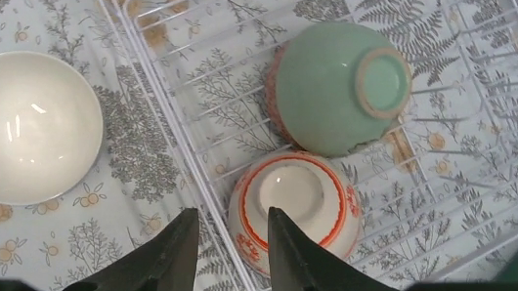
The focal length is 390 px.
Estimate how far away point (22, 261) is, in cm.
34.2
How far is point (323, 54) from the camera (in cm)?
28.5
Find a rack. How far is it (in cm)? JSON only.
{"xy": [452, 187], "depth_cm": 39.6}
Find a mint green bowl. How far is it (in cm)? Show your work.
Pixel: (338, 84)
Opposite edges: (293, 40), (380, 136)
Apparent size = sqrt((380 - 293)^2 + (136 - 40)^2) = 130 px
Physical size ≈ 10.3 cm
Distance = focal length * physical size / apparent size = 390 * 10.3 / 130 = 30.9 cm
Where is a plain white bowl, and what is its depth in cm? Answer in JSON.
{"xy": [21, 121], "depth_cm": 34.3}
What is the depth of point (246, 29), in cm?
37.7
